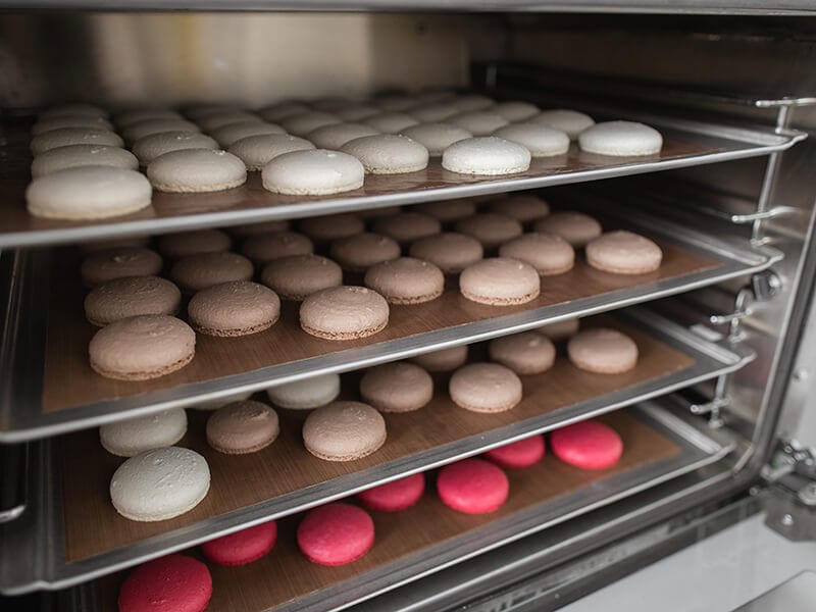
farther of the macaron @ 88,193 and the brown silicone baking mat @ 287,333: the brown silicone baking mat
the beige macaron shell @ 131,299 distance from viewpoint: 49.7 cm
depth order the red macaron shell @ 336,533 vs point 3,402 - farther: the red macaron shell @ 336,533
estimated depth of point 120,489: 46.9 cm
